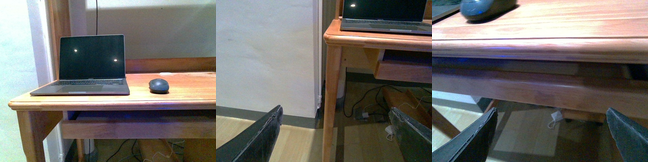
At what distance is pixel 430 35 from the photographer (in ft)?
1.140

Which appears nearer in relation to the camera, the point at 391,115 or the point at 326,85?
the point at 391,115

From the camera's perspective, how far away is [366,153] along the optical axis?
33.61 inches

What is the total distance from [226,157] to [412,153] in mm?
96

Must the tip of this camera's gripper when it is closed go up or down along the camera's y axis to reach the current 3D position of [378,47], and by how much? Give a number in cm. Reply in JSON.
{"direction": "up", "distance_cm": 10.6}

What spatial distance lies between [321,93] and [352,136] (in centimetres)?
38.3

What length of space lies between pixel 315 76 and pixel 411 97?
0.908 meters

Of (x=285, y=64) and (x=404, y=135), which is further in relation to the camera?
(x=285, y=64)

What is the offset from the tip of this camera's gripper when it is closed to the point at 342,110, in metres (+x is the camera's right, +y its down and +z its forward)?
(0.150, 0.221, 1.079)

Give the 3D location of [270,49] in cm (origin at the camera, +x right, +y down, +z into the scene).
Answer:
(-28.2, -17.3, 71.0)

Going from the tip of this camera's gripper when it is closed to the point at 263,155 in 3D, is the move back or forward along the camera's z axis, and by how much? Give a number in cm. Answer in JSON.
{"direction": "back", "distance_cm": 2.6}

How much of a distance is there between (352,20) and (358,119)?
81.9 cm

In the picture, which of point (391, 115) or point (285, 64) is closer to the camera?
point (391, 115)

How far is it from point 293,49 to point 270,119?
0.659 metres

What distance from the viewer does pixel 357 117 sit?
110.0 centimetres

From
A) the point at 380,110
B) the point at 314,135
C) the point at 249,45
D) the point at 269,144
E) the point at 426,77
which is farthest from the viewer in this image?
the point at 380,110

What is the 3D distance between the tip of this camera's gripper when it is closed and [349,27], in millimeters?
325

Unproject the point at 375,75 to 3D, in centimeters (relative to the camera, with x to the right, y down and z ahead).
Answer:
(14.0, -2.0, 36.2)

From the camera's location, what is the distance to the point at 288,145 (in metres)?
0.887

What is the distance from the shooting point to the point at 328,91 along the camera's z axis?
0.429 metres

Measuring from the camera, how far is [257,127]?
7.3cm

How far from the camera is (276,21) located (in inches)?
24.96

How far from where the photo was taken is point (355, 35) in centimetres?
32.6

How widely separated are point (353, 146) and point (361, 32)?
30.66 inches

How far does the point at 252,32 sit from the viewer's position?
2.201 feet

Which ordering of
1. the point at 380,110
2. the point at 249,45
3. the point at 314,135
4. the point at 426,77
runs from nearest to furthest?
the point at 426,77, the point at 249,45, the point at 314,135, the point at 380,110

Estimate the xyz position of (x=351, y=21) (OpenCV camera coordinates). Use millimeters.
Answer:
(101, -225, 488)
